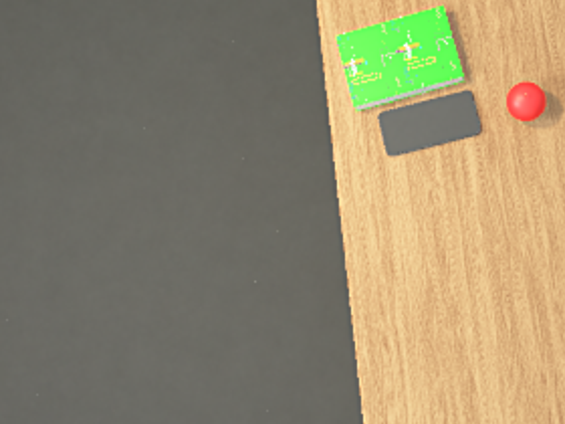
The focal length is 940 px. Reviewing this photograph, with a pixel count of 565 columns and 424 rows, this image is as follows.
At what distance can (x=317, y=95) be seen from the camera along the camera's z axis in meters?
2.281

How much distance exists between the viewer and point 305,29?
2.318 m

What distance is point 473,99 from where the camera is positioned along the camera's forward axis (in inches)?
55.82

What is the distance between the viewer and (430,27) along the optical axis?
1.434 m

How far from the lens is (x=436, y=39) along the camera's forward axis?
4.688 ft

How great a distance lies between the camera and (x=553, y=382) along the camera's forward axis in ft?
4.349

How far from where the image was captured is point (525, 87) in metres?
1.355

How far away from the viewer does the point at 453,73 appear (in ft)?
4.636
